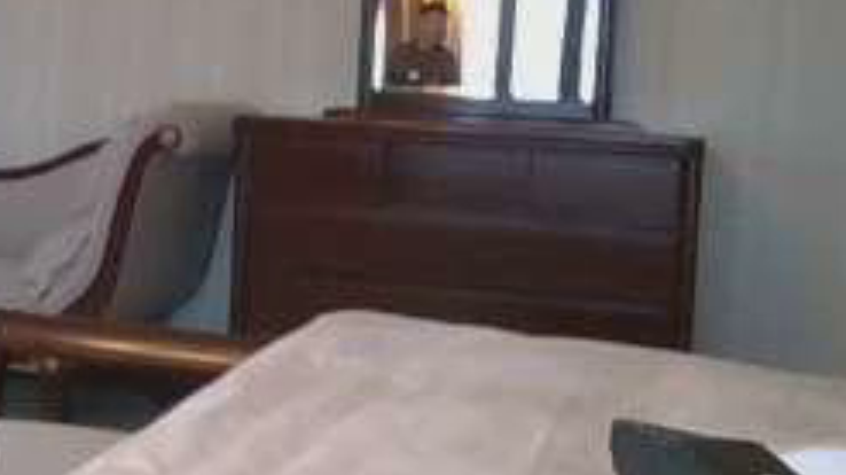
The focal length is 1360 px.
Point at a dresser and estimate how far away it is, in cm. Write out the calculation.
Pixel: (527, 225)
Endpoints: (237, 223), (694, 235)
Apparent size = √((694 - 237)² + (235 - 223)²) = 457 px
Actual size ≈ 109.6 cm
Distance = focal length × actual size / apparent size = 1360 × 109.6 / 457 = 326.2 cm
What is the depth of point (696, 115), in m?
3.52
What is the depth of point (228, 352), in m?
1.99
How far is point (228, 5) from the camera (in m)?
3.88
